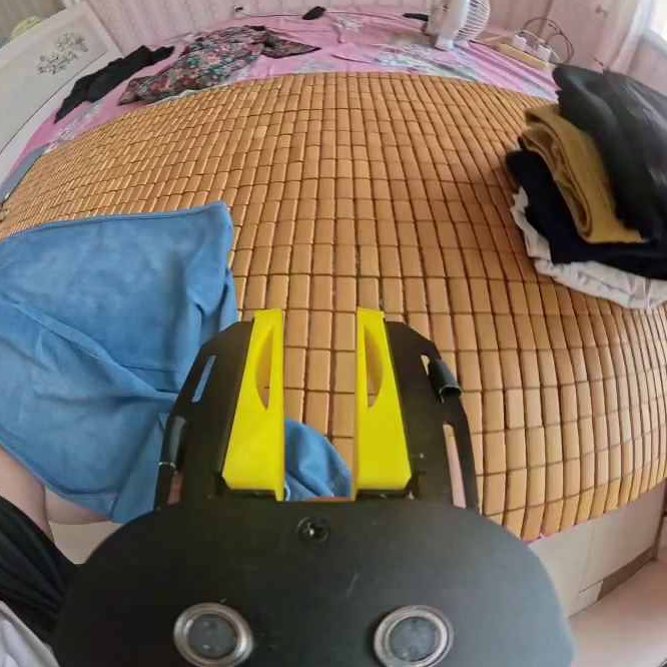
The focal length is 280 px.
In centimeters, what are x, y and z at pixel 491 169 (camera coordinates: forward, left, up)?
(34.5, -24.6, 24.2)

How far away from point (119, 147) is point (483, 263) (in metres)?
0.77

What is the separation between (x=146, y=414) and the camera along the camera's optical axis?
9.79 inches

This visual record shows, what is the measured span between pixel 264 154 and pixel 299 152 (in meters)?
0.06

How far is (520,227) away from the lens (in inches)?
11.70

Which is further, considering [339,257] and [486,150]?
[486,150]

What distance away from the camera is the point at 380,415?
0.07 meters

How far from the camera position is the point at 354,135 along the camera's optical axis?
0.38 m

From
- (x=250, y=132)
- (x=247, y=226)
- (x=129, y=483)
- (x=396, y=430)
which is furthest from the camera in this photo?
(x=250, y=132)

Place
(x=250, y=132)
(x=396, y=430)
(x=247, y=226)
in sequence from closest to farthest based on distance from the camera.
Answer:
1. (x=396, y=430)
2. (x=247, y=226)
3. (x=250, y=132)

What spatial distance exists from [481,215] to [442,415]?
0.34 meters

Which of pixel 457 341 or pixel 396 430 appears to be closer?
pixel 396 430

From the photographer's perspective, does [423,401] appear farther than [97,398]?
No

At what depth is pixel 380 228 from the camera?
0.31m

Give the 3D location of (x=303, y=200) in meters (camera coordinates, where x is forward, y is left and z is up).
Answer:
(0.335, 0.037, 0.171)

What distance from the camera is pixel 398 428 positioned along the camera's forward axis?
0.07 meters

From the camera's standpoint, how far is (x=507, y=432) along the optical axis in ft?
0.78

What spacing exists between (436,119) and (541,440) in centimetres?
50.7

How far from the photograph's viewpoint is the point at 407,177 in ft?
1.12

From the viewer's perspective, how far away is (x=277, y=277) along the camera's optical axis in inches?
11.64

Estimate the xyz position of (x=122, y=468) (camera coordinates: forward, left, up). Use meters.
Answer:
(0.230, 0.221, -0.150)

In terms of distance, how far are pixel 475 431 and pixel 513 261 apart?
19.7 cm

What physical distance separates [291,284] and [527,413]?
0.911ft
